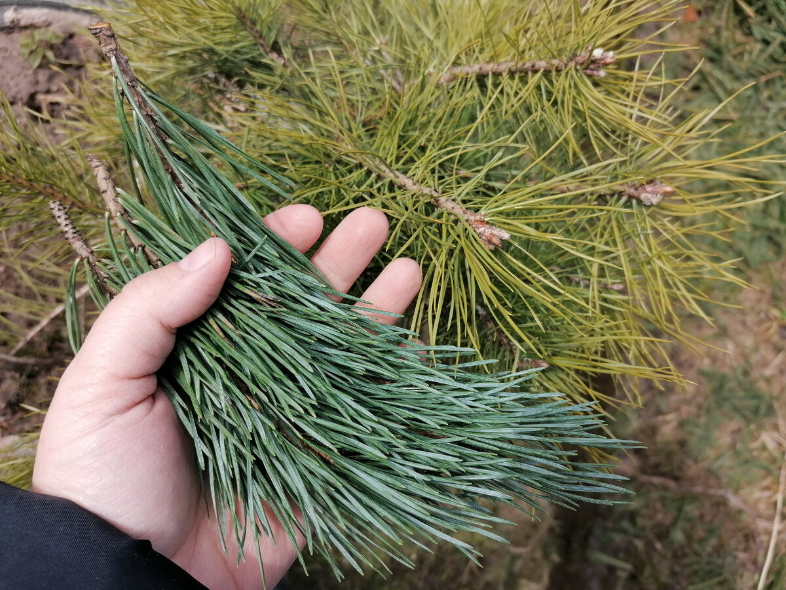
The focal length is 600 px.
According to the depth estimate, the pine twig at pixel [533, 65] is 244 mm from the camera.
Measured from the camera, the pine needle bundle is 190 mm away.
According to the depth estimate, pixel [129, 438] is 214 mm from the camera.
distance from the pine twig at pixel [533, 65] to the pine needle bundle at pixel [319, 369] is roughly 150 mm
